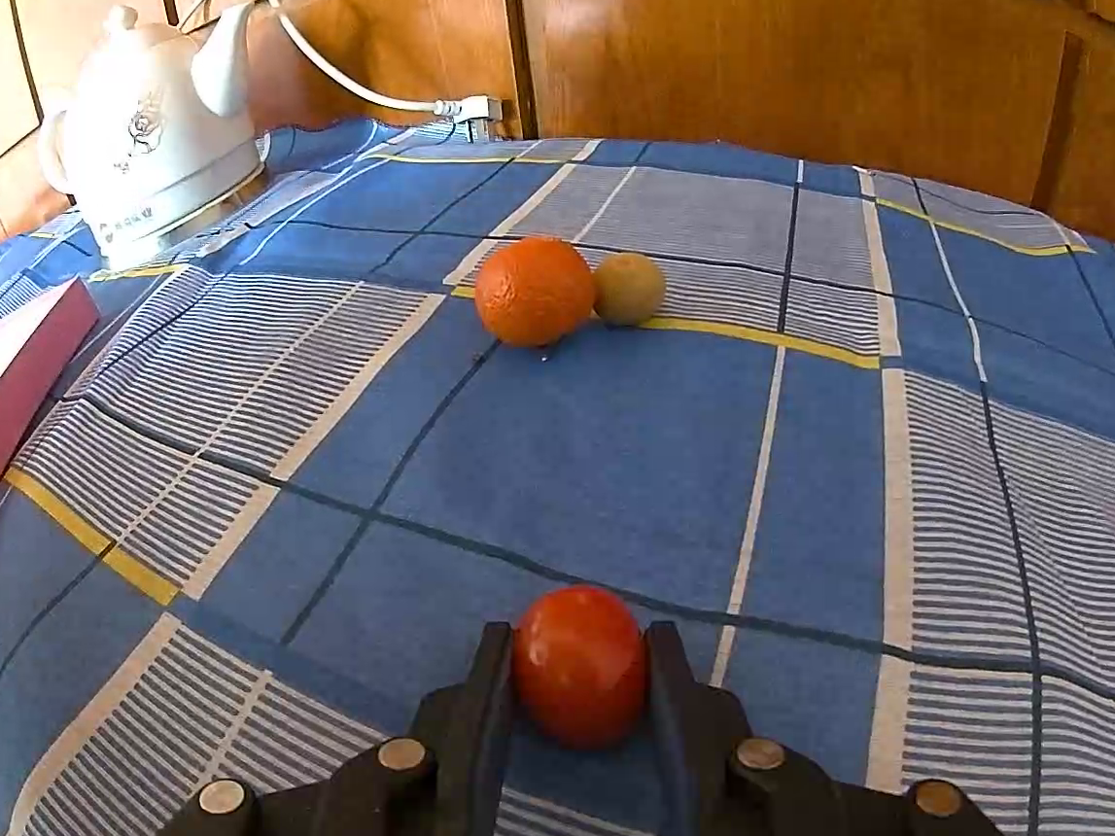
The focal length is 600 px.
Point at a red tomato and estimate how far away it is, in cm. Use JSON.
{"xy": [577, 655], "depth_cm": 10.4}
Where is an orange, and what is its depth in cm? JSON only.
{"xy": [534, 287], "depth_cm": 17.8}
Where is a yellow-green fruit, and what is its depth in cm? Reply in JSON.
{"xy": [631, 287], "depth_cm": 19.6}
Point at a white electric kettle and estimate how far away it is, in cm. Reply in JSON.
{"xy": [151, 142], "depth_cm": 26.8}
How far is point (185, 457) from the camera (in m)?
0.171
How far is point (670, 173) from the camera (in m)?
0.303
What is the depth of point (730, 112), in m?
0.345
